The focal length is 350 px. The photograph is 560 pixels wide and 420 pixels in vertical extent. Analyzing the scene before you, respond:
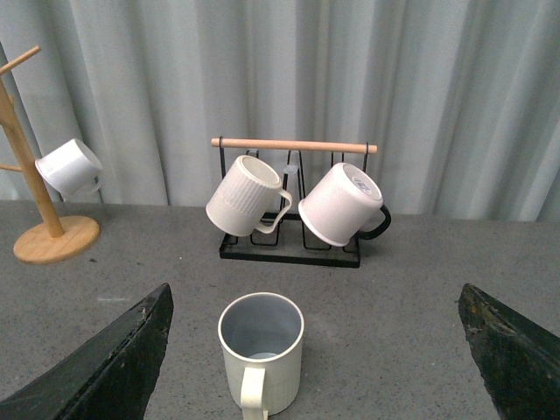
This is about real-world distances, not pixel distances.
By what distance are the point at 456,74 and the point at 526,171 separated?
0.787 ft

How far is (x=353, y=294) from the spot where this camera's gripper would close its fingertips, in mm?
416

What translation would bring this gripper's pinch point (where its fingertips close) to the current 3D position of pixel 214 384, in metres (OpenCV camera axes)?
(-0.080, 0.164, 0.278)

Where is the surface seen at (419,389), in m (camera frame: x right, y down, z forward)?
(0.149, 0.189, 0.371)

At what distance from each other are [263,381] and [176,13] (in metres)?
0.53

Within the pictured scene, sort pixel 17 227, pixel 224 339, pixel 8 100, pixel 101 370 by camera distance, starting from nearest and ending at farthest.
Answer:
pixel 101 370, pixel 224 339, pixel 8 100, pixel 17 227

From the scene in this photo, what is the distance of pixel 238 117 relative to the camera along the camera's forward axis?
2.035 ft

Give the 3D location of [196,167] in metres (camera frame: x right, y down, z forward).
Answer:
(-0.162, -0.090, 0.672)

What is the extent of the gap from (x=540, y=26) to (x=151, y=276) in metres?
0.69

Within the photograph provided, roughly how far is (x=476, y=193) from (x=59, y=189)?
0.72 meters

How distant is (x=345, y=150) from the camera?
51.1 cm

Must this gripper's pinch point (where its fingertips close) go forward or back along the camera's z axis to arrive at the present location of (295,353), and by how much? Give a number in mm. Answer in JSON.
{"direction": "forward", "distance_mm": 217}

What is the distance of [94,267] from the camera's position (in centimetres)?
54.7

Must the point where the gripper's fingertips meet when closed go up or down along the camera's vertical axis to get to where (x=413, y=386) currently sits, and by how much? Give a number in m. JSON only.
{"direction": "down", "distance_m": 0.164}

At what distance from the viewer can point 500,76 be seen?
1.858 ft

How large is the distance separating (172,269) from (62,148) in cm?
25.4

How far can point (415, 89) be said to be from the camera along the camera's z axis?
0.59 meters

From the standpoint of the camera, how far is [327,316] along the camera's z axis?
46.0 cm

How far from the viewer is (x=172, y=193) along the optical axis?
71.8cm

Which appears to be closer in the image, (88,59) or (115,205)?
(88,59)

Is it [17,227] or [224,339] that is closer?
[224,339]

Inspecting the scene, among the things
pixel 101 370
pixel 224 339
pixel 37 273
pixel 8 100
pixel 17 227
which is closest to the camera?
pixel 101 370

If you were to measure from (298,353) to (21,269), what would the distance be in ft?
1.57

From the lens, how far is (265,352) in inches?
16.27

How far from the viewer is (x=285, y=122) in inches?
24.29

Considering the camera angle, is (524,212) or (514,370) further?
(524,212)

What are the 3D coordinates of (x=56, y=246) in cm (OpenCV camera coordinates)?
(-37.5, 5.4, 57.8)
